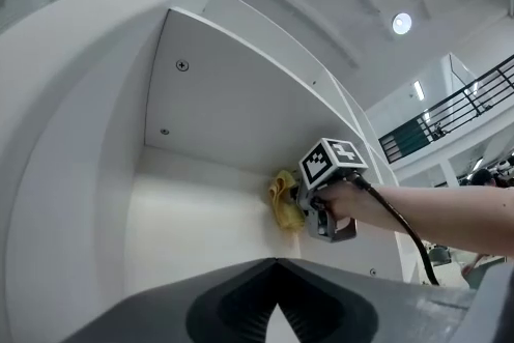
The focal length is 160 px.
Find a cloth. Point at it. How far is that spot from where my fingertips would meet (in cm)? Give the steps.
Where the fingertips would meet: pixel (284, 253), depth ≈ 11.0 cm
Cloth: pixel (283, 199), depth ≈ 37.5 cm
Forward = object depth − fingertip depth = 37.5 − 11.0 = 26.5 cm
Right of the fingertips ≈ 1.5 cm
Down from the fingertips ≈ -0.9 cm
Straight-line distance = √(forward² + right² + down²) = √(26.5² + 1.5² + (-0.9)²) = 26.6 cm
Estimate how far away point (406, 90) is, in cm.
298.3
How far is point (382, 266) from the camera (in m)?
0.239
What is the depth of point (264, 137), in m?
0.280
